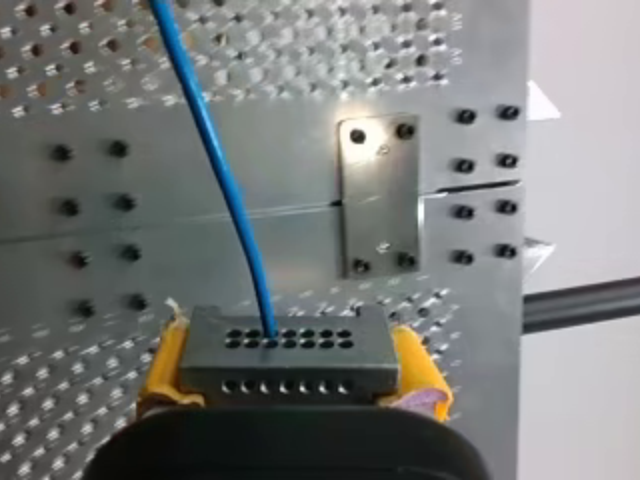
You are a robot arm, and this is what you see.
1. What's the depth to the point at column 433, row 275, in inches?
15.9 in
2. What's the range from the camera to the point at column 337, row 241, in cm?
38.2 cm
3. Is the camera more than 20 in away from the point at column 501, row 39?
No
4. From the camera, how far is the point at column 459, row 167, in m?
0.394 m
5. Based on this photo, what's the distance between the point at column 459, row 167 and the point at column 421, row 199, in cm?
3.3 cm
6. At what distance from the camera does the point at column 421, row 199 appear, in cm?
38.8 cm
